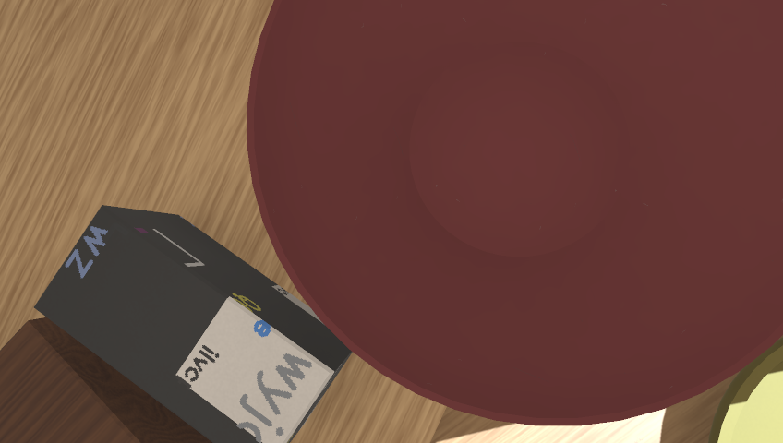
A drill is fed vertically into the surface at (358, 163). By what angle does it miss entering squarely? 45°
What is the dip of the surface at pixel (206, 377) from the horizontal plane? 0°
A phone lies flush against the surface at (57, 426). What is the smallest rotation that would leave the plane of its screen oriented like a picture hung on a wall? 90°
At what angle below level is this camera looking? 84°
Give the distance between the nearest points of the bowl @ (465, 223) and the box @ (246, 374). 0.4 inches
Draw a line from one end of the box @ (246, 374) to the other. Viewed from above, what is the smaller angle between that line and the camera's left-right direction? 34°
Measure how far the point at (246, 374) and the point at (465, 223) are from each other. 3.2 inches
